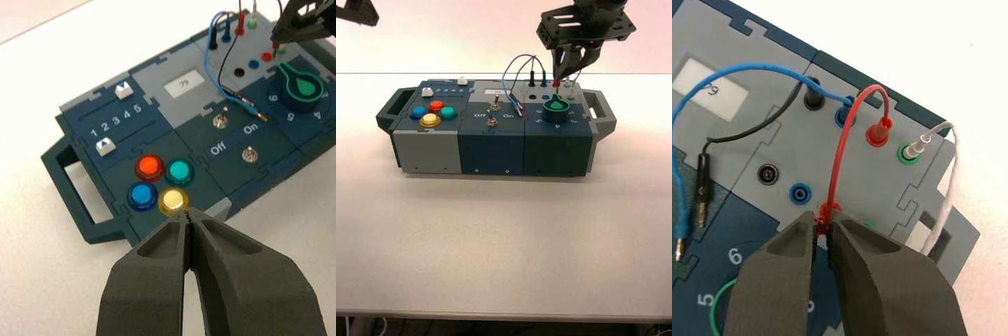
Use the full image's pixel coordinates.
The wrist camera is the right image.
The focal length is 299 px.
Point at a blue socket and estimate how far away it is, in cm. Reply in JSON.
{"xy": [799, 192], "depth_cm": 18.8}
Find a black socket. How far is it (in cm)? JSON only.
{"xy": [770, 173], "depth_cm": 18.8}
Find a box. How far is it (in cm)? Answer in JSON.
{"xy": [719, 112], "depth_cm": 19.6}
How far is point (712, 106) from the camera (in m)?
0.197
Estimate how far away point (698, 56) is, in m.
0.200
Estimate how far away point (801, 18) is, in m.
0.291
